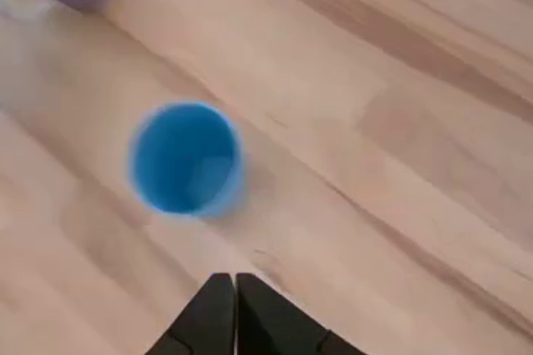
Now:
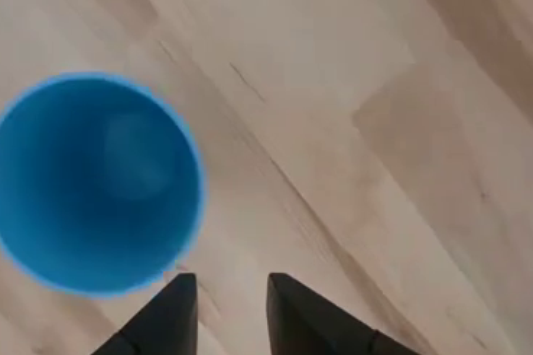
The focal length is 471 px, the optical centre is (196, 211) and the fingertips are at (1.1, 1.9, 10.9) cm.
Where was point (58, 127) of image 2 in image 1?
[167, 159]
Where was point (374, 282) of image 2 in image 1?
[407, 236]
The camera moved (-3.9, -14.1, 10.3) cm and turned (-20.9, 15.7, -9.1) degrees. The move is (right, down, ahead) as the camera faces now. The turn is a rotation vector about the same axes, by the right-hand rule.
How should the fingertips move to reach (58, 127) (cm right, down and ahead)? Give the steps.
In image 1: (167, 159)
Lens distortion: small
With the camera's turn undone = (167, 159) rotated by (20.9, -15.7, 9.1) degrees = (45, -57)
Parallax in y = -57 − 127 = -184 px
Pixels from centre = -57 − 211 = -268 px
Depth = (focal length × move down − pixels from centre × move ahead) / parallax = (471 × (-14.1) − (-268) × 10.3) / (-184) = (-6641.1 − (-2760.4)) / (-184) = -3880.7 / (-184) = 21.1 cm
Right of the camera = (x − centre x) × depth / focal length = (58 − 196) × 21.1 / 471 = -6.2 cm
Down from the camera = (y − centre y) × depth / focal length = (127 − 211) × 21.1 / 471 = -3.8 cm
Offset = (right, down, depth) − fingertips = (-6.2, -3.8, 21.1) − (1.1, 1.9, 10.9) = (-7.3, -5.7, 10.2) cm
If I closed now, would that point be between the fingertips? no
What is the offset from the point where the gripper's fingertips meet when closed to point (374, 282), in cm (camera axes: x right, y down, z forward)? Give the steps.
In image 1: (407, 236)
Lens distortion: small
With the camera's turn undone = (407, 236) rotated by (20.9, -15.7, 9.1) degrees = (277, 86)
Parallax in y = 86 − 282 = -196 px
Pixels from centre = 86 − 211 = -125 px
Depth = (focal length × move down − pixels from centre × move ahead) / parallax = (471 × (-14.1) − (-125) × 10.3) / (-196) = (-6641.1 − (-1287.5)) / (-196) = -5353.6 / (-196) = 27.3 cm
Right of the camera = (x − centre x) × depth / focal length = (374 − 196) × 27.3 / 471 = 10.3 cm
Down from the camera = (y − centre y) × depth / focal length = (282 − 211) × 27.3 / 471 = 4.1 cm
Offset = (right, down, depth) − fingertips = (10.3, 4.1, 27.3) − (1.1, 1.9, 10.9) = (9.2, 2.2, 16.4) cm
If I closed now, would that point be between the fingertips? no
